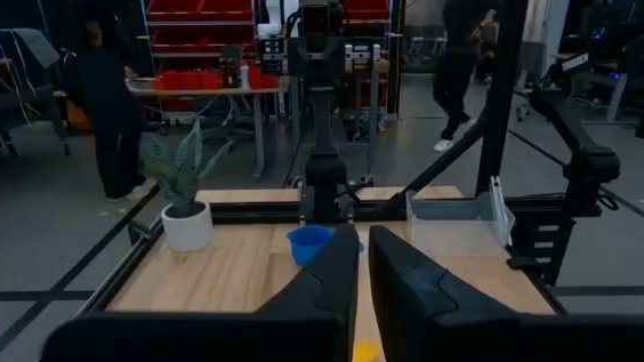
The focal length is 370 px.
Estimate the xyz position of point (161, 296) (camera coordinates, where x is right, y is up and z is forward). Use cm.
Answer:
(-27.0, -19.4, 62.9)

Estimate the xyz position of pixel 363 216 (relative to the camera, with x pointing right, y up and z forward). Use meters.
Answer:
(0.096, -0.081, 0.842)

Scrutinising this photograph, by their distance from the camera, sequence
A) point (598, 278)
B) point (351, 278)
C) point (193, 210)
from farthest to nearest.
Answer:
point (598, 278), point (193, 210), point (351, 278)

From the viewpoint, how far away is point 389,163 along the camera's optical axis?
10.863ft

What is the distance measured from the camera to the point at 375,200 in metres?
0.900

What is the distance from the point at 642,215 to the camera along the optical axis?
2486 mm

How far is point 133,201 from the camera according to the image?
275.2 cm

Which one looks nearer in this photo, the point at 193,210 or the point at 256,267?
the point at 256,267

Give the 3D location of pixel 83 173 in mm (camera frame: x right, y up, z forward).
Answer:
(-2052, 69, 3243)

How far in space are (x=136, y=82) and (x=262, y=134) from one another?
3.383ft

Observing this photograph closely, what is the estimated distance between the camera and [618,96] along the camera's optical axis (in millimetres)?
4339

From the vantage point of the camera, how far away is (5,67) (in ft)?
9.705

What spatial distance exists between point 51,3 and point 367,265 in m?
4.344

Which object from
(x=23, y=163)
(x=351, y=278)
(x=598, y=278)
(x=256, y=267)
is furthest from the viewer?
(x=23, y=163)

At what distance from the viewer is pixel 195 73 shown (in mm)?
2743

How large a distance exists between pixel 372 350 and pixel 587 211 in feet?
2.217

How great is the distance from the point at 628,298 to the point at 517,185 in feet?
4.215

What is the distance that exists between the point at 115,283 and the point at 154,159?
225mm

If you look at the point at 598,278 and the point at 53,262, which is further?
the point at 53,262

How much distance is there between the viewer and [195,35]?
12.510 feet

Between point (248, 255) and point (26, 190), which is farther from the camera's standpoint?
point (26, 190)

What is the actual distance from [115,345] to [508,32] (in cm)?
80.4

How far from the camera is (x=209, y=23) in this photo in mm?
3712
